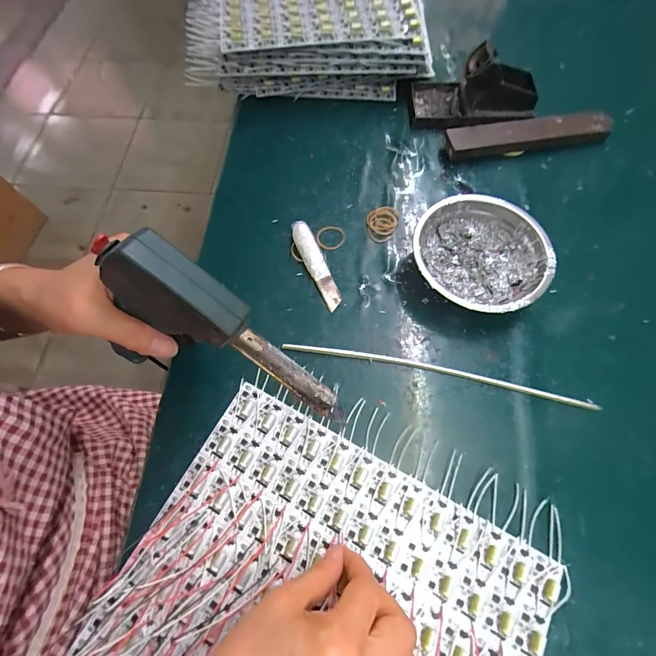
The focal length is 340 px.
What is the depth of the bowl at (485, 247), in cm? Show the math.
Opposite edges: (412, 253), (555, 253)
Actual size ≈ 13.8 cm
Apparent size = 555 − 412 = 143 px
Depth = focal length × actual size ÷ apparent size = 340 × 13.8 ÷ 143 = 32.8 cm
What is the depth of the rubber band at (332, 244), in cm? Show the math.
Opposite edges: (315, 238), (345, 238)
Actual size ≈ 3.3 cm
Apparent size = 345 − 315 = 30 px
Depth = focal length × actual size ÷ apparent size = 340 × 3.3 ÷ 30 = 37.4 cm
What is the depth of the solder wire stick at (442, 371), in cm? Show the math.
Opposite edges: (286, 343), (595, 405)
Actual size ≈ 29.0 cm
Apparent size = √((595 − 286)² + (405 − 343)²) = 315 px
Depth = focal length × actual size ÷ apparent size = 340 × 29.0 ÷ 315 = 31.3 cm
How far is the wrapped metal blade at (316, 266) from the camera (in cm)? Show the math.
Opposite edges: (295, 221), (337, 307)
Actual size ≈ 9.9 cm
Apparent size = √((337 − 295)² + (307 − 221)²) = 96 px
Depth = focal length × actual size ÷ apparent size = 340 × 9.9 ÷ 96 = 35.1 cm
